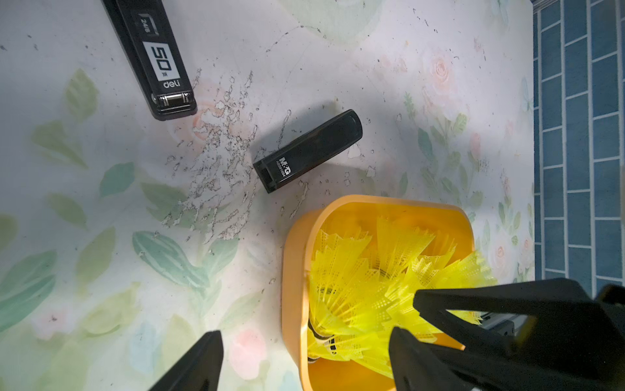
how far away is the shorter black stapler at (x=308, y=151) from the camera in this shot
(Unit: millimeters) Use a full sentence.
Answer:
The shorter black stapler at (x=308, y=151) sits 187 mm from the camera.
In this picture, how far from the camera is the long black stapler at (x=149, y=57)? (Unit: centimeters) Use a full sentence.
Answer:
From the viewpoint of this photo, the long black stapler at (x=149, y=57) is 13.5 cm away.
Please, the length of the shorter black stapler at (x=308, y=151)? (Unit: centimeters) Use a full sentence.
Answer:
Measured along its longest side, the shorter black stapler at (x=308, y=151) is about 10.7 cm.
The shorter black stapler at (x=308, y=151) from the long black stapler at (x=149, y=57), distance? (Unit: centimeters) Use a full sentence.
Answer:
The direct distance between the shorter black stapler at (x=308, y=151) and the long black stapler at (x=149, y=57) works out to 11.9 cm.
